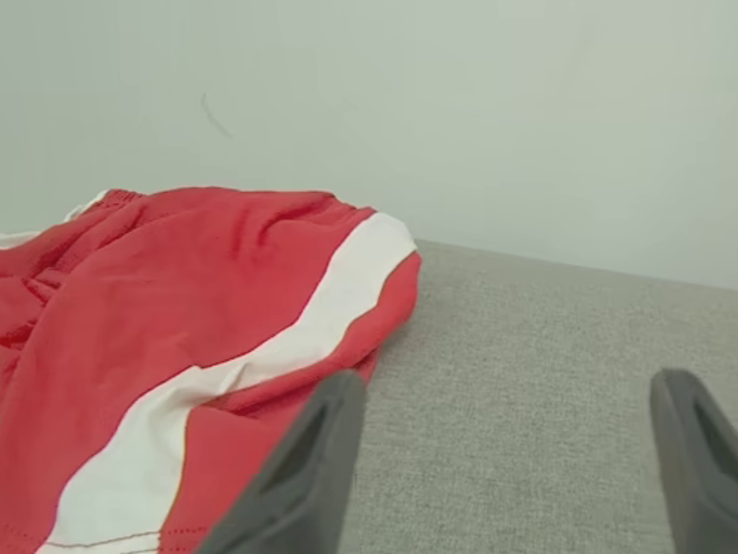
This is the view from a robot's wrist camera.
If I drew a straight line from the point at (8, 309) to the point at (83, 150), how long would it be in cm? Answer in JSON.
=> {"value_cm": 46.7}
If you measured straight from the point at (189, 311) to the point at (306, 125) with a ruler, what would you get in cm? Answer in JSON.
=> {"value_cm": 38.0}
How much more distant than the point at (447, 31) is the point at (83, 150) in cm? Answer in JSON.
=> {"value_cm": 12.3}
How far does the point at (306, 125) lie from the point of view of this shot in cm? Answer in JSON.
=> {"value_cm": 68.6}
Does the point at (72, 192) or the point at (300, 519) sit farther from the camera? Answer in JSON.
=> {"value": "point at (72, 192)"}
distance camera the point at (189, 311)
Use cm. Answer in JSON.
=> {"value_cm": 33.8}
